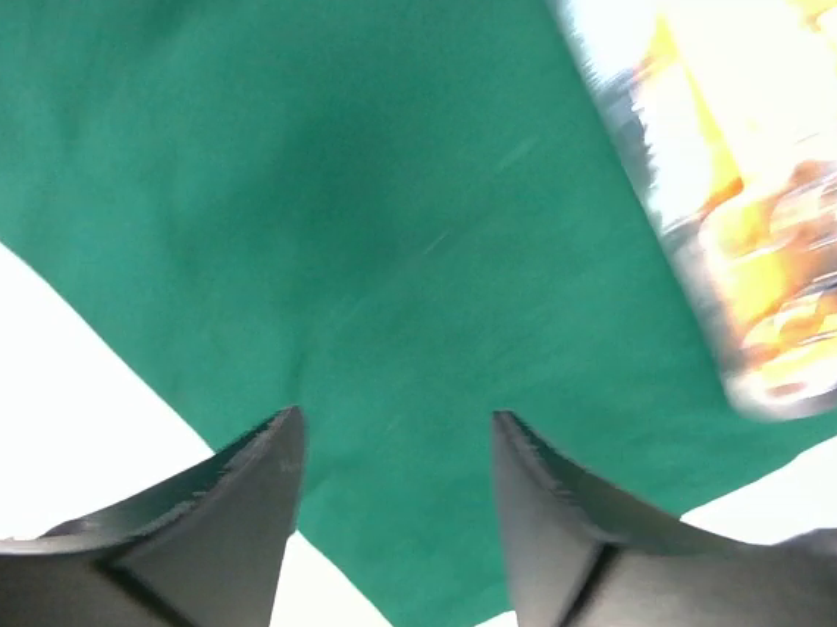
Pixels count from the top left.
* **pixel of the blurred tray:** (774, 187)
